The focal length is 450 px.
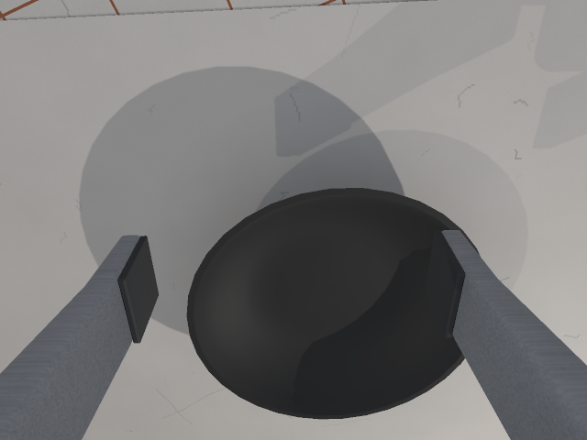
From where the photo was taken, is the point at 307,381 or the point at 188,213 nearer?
the point at 188,213

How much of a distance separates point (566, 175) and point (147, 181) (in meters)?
0.185

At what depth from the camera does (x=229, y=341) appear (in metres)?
0.224

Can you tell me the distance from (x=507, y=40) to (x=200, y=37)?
0.116 meters

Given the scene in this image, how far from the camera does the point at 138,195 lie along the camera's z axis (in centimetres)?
19.9

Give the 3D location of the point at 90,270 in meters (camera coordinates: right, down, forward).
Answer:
(-0.098, 0.025, 0.219)

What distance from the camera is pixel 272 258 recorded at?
21.4 centimetres

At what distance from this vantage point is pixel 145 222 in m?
0.206

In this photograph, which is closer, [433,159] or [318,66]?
[318,66]

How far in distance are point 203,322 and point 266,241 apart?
0.047 meters

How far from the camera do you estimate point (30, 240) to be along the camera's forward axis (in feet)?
0.686

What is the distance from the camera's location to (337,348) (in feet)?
0.797

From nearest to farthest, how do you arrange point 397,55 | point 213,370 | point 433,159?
point 397,55, point 433,159, point 213,370

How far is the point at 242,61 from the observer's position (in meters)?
0.172

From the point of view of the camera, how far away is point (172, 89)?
177 millimetres

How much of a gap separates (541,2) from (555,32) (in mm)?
13

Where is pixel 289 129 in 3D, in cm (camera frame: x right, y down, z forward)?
(-0.2, -3.7, 18.6)
